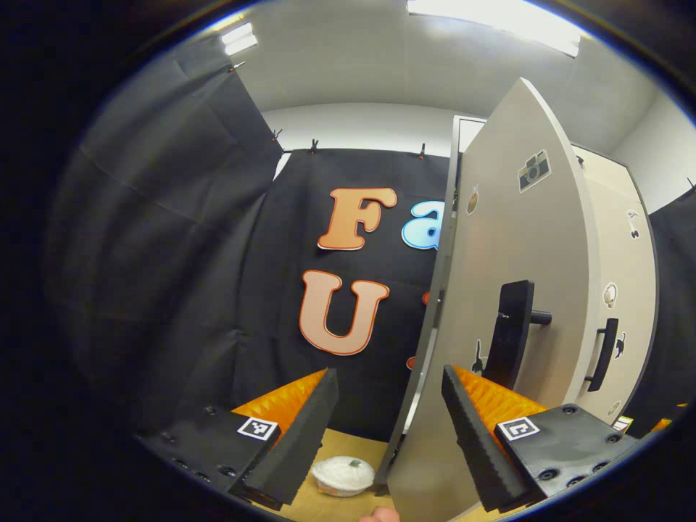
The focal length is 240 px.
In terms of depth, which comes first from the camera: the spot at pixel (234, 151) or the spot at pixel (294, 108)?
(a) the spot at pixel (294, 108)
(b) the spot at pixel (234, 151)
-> (b) the spot at pixel (234, 151)
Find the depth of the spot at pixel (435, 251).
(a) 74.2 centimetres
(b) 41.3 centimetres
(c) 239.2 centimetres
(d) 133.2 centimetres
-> (a) 74.2 centimetres
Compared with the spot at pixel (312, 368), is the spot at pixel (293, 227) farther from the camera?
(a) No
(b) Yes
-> (b) Yes
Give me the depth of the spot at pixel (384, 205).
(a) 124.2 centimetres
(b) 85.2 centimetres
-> (b) 85.2 centimetres
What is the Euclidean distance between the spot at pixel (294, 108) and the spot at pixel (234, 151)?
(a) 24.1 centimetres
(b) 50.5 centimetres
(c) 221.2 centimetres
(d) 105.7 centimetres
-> (c) 221.2 centimetres
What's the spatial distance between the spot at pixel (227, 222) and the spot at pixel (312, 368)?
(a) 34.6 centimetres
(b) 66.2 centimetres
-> (b) 66.2 centimetres
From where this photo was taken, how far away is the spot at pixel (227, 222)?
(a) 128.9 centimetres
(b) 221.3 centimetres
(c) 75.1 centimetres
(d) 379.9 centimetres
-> (c) 75.1 centimetres
